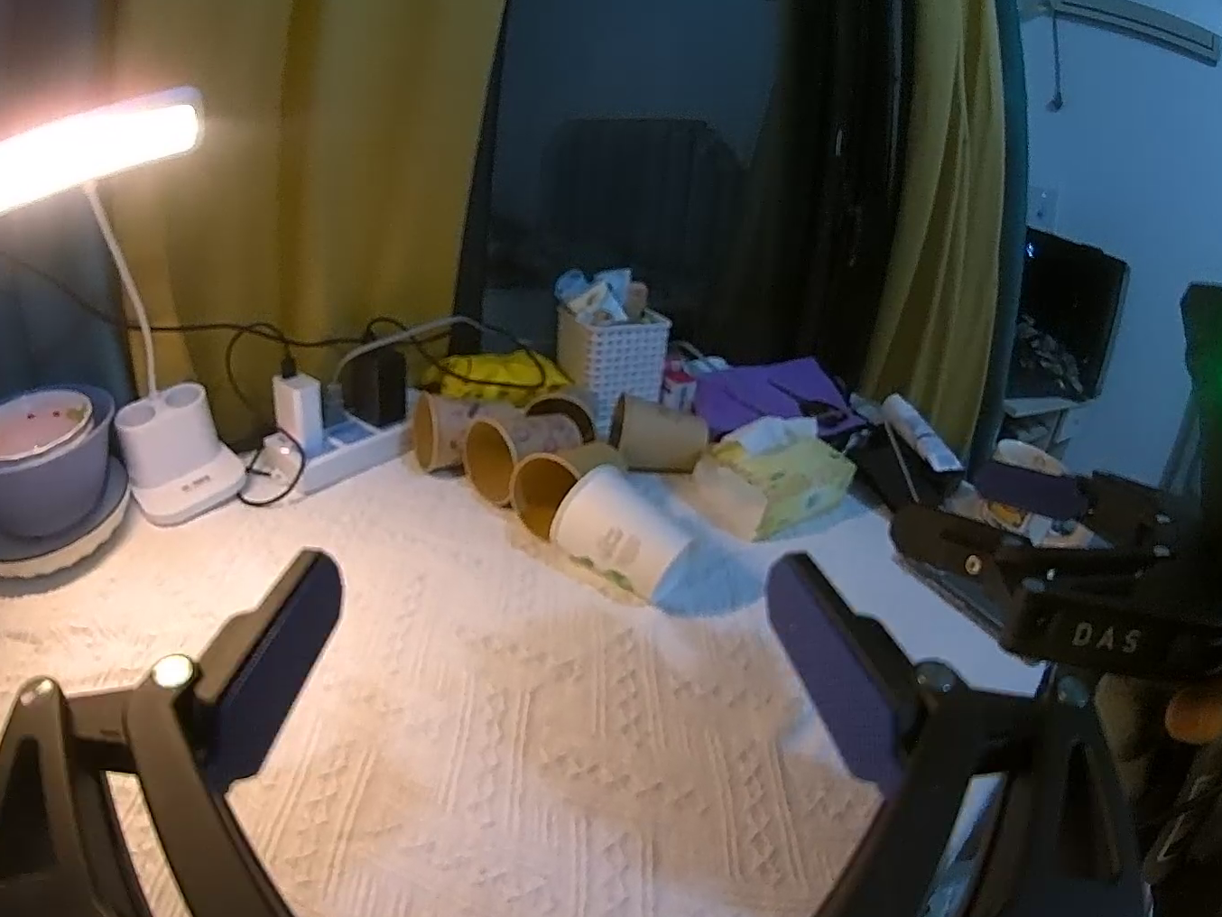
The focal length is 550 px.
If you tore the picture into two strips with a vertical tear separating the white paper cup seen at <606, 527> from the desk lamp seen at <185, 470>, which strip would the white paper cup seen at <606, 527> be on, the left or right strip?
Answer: right
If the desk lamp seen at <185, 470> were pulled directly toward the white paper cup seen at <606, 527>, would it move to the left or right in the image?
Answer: right
